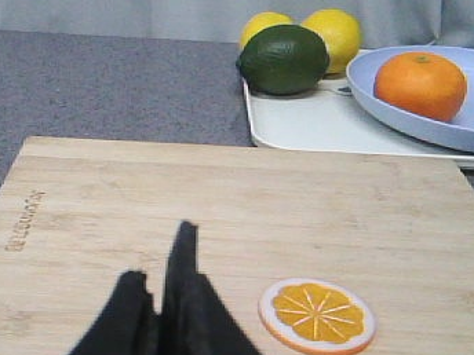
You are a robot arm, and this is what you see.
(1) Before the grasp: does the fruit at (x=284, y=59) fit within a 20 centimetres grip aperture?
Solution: Yes
